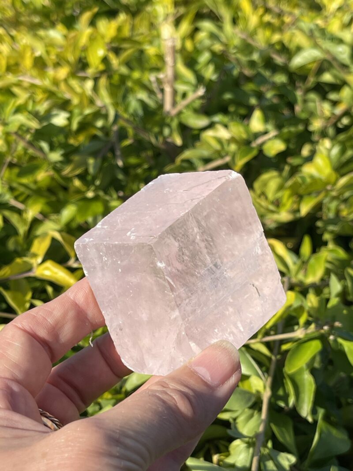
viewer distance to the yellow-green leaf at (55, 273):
48.4 centimetres
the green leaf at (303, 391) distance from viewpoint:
43.3 centimetres
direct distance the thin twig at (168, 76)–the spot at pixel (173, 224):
24.1 centimetres
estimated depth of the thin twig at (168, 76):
60.2 centimetres
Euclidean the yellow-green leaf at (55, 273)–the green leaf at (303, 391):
17.2 centimetres
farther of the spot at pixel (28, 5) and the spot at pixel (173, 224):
the spot at pixel (28, 5)
